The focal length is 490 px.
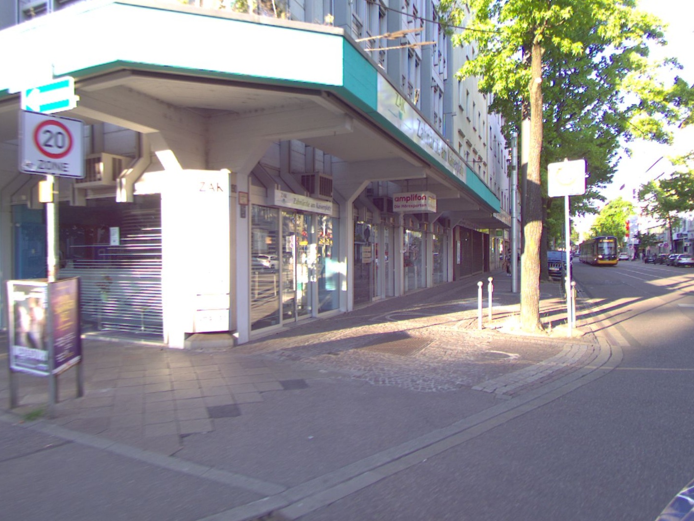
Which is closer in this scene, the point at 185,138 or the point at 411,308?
the point at 185,138

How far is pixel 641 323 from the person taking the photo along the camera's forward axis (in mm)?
11099

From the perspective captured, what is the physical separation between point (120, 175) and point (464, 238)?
74.1 feet

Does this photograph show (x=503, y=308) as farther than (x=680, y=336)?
Yes

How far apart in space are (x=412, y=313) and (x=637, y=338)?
4.28 metres

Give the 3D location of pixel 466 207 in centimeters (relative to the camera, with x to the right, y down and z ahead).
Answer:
(477, -209, 2018)

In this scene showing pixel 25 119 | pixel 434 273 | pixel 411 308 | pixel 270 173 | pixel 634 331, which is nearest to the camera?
pixel 25 119

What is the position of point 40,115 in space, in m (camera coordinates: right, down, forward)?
(-3.05, -1.39, 4.57)

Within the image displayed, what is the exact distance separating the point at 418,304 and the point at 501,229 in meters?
33.2

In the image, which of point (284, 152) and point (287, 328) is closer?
point (287, 328)

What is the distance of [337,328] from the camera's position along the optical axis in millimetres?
9094

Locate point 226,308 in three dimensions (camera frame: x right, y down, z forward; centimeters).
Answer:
(-187, 71, 738)

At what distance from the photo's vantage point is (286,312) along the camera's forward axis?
36.5ft

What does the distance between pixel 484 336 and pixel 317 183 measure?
14.0 feet

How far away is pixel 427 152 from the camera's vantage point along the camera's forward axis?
994 centimetres

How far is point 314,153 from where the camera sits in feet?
36.3

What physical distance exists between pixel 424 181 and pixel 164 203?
10.2 m

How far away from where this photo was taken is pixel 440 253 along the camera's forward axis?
25.1 metres

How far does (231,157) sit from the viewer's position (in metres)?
7.55

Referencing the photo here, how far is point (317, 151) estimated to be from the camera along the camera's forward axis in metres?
11.7

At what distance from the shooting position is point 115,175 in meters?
7.88

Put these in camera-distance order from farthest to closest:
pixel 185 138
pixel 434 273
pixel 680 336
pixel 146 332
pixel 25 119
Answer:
pixel 434 273
pixel 680 336
pixel 146 332
pixel 185 138
pixel 25 119

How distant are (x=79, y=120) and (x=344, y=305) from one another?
791 cm
